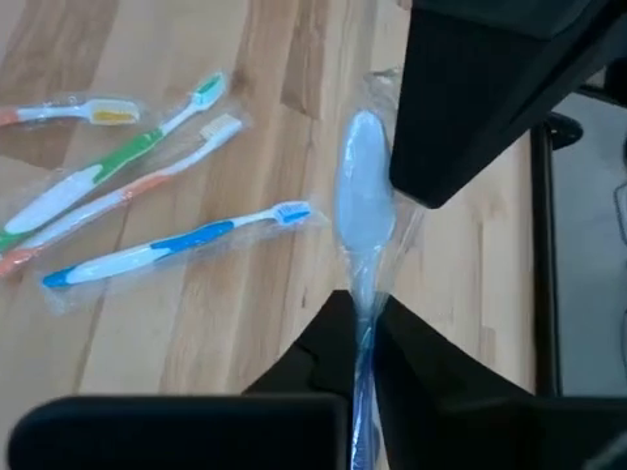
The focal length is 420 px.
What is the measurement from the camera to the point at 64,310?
24.7 centimetres

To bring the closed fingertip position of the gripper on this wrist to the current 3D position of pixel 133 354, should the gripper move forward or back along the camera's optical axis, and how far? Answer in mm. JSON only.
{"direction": "forward", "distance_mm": 153}

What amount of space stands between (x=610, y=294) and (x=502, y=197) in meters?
2.650

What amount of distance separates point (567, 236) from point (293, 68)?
2569 millimetres

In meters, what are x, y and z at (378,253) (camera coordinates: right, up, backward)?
(0.016, -0.005, -0.102)

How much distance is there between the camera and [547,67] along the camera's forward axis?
0.269ft

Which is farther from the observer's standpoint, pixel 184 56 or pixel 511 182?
pixel 511 182

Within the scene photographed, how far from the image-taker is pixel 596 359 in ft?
7.650

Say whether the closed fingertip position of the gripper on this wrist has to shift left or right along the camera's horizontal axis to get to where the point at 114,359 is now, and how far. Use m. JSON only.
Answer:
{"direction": "left", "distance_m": 0.132}

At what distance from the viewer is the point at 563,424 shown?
35mm

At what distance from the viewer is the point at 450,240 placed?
43.7cm

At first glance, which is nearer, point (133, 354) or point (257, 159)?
point (133, 354)

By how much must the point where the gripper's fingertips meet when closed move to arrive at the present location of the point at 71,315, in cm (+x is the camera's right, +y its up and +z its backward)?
(-15.4, -2.8, -13.9)

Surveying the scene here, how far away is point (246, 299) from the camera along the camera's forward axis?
1.009 feet

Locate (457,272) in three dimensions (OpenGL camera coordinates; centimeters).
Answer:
(14.9, -3.8, -43.5)

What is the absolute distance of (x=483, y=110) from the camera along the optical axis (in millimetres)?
82

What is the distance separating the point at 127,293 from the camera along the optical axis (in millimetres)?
266

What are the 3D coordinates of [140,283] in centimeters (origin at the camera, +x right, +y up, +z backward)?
(-11.0, -3.1, -27.1)

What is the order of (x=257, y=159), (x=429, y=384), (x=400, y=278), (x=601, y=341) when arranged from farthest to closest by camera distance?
(x=601, y=341), (x=400, y=278), (x=257, y=159), (x=429, y=384)

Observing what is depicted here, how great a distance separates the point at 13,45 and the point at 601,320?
2.947 metres

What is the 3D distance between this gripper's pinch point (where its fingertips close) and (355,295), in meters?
0.010

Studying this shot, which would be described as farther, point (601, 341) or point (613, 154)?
point (613, 154)

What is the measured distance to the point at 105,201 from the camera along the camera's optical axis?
0.874 feet

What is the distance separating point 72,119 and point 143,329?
14.0 cm

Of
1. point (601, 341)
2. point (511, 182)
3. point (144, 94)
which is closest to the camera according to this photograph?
point (144, 94)

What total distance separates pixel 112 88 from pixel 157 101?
2.9cm

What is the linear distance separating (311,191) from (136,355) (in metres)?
0.181
